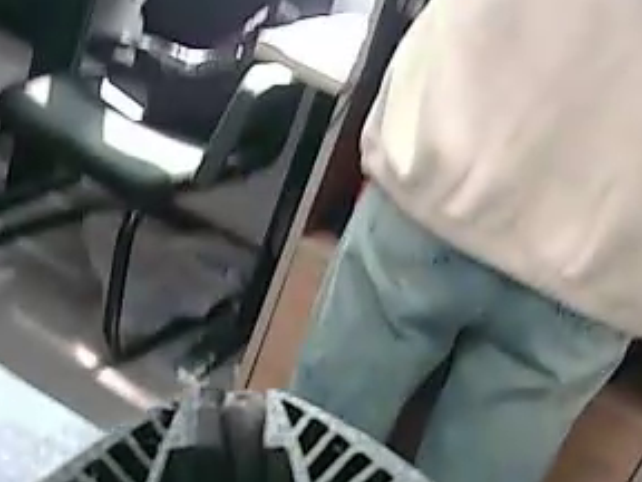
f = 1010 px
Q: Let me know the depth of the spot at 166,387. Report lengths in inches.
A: The depth is 80.2 in.
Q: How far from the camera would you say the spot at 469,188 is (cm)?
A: Its depth is about 97.3 cm.
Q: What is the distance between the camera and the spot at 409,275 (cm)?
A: Roughly 102.4 cm.
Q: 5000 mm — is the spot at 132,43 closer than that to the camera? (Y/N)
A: Y.
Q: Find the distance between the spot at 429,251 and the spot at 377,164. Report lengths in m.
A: Close to 0.105 m.
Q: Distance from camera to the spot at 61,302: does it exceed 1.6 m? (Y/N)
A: Y.
